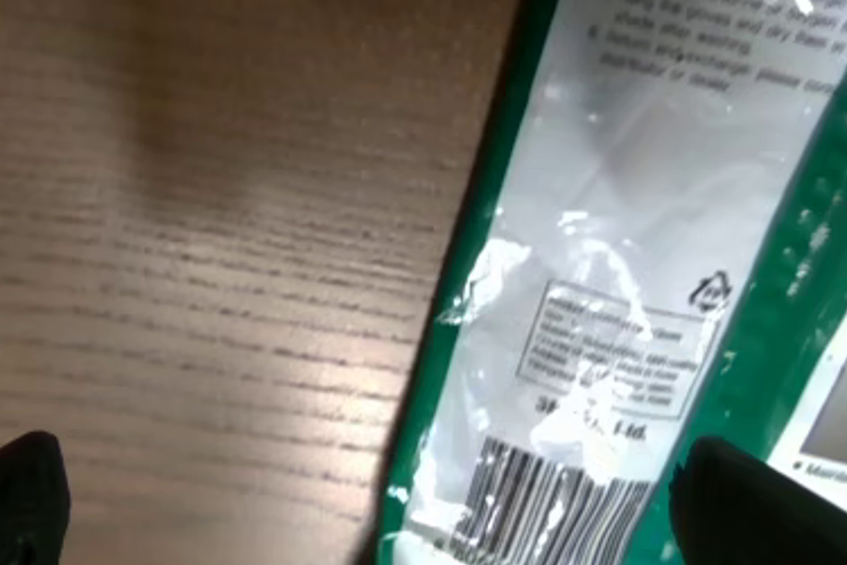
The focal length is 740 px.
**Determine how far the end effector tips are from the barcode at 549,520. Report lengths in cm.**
7.5

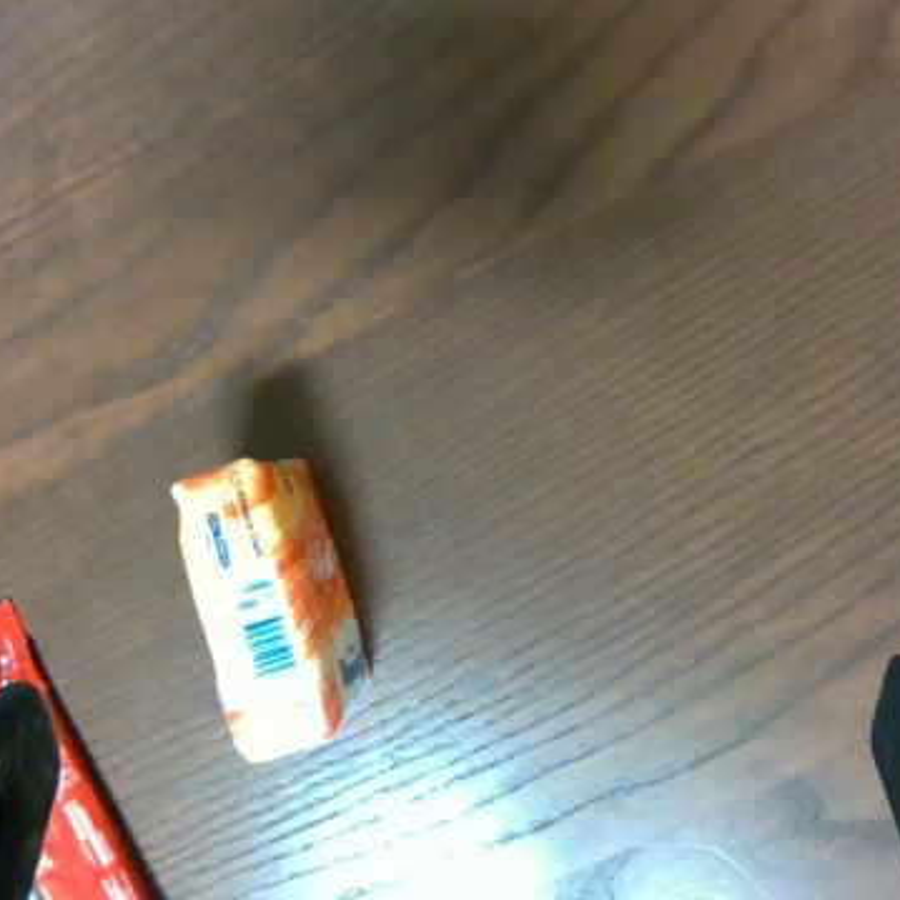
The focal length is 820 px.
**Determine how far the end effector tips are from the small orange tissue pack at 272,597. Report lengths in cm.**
11.8

